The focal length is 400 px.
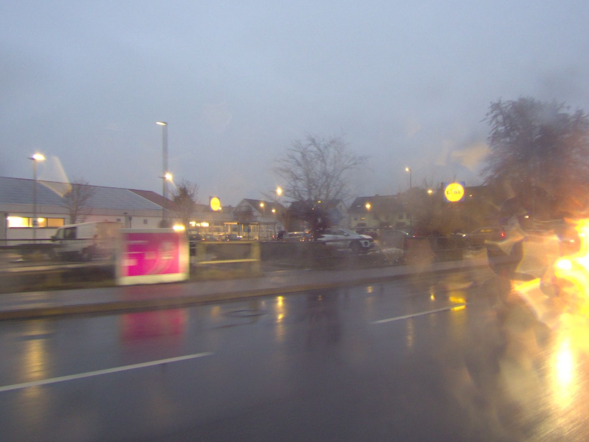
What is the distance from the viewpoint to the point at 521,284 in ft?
34.1

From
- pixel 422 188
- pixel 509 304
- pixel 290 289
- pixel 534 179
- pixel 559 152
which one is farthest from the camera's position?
pixel 534 179

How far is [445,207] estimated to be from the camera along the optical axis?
3488 centimetres

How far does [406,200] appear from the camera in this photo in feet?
121

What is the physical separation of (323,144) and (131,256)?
15.1 m

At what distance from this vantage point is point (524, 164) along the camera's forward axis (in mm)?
47303

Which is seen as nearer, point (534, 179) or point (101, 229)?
point (101, 229)

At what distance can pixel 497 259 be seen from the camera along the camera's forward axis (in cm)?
1897

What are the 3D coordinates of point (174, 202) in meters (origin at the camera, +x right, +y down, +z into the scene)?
(-10.62, -1.55, 35.26)

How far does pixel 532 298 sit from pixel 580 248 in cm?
154

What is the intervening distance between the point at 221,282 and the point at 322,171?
42.4 ft

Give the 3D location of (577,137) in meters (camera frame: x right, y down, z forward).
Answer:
(33.89, -9.58, 48.38)

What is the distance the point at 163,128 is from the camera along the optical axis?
18.0 m

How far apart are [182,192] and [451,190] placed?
25.7 metres

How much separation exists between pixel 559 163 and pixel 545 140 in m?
2.72

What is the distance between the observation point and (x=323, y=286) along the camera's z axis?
10995 mm

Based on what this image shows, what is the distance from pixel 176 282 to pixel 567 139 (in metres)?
48.6

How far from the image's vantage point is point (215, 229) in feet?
132

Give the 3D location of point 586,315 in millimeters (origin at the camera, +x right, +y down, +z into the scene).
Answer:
(6094, 1891, 8466)

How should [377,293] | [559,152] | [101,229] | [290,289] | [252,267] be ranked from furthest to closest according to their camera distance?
[559,152] > [101,229] > [377,293] > [252,267] > [290,289]

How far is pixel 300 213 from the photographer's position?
935 inches

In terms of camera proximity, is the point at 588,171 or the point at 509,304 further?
the point at 588,171

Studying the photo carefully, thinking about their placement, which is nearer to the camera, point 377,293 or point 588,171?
point 377,293
